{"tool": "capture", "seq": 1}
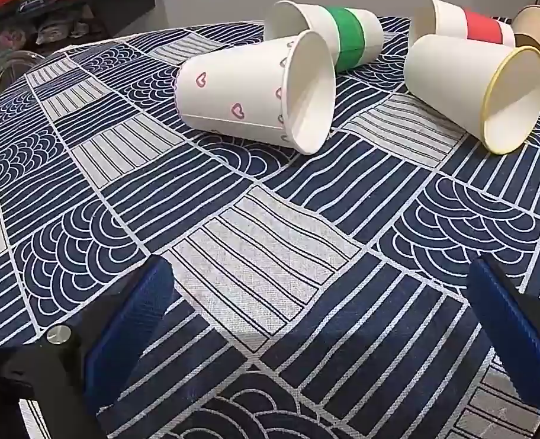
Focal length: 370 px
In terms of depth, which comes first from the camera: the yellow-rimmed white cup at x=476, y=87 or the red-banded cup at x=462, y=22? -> The yellow-rimmed white cup.
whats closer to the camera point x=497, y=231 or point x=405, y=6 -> Point x=497, y=231.
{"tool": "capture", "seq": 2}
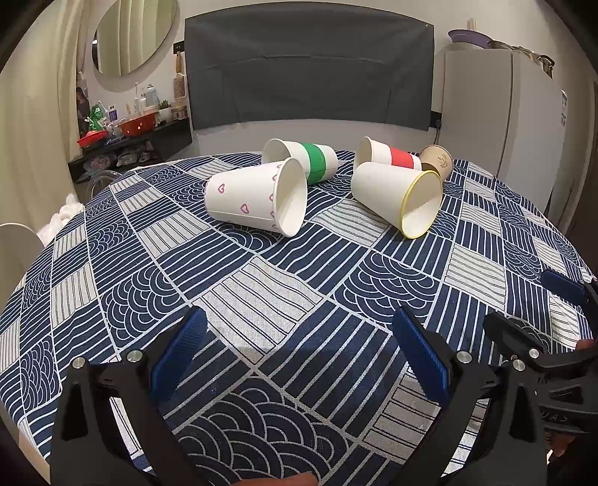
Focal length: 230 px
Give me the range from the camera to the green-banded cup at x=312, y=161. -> Around 10.9in.
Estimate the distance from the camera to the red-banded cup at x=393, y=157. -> Around 11.0in.
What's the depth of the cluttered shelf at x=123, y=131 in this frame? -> Around 24.0in.
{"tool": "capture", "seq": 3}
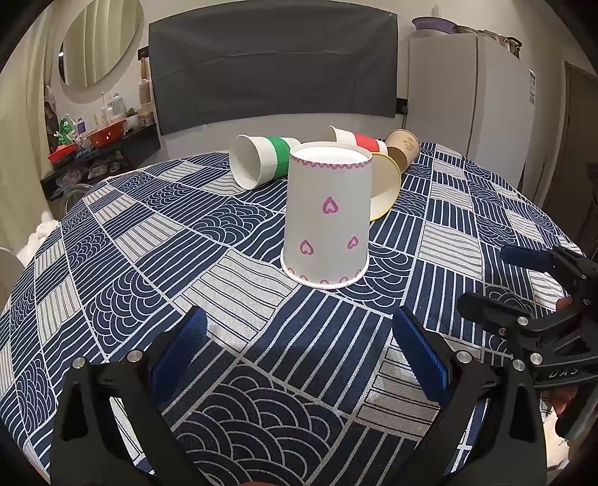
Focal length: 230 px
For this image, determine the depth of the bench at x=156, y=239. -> Around 8.5in.
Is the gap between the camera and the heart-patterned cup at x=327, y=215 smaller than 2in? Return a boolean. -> False
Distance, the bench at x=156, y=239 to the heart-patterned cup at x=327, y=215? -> Around 7.4in.
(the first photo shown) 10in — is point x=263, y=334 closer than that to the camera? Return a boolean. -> True
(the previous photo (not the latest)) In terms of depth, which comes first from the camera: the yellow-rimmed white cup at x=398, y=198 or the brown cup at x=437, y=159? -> The yellow-rimmed white cup.
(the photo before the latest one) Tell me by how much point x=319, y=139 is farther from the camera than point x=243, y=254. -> Around 30.1in.
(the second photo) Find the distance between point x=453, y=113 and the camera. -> Around 29.9in.
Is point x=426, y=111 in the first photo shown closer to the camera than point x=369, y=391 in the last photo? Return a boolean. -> False
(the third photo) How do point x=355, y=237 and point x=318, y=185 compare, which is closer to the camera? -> Point x=318, y=185.
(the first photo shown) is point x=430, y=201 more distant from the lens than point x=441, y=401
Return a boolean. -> True
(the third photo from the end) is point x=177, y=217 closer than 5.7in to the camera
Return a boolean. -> False
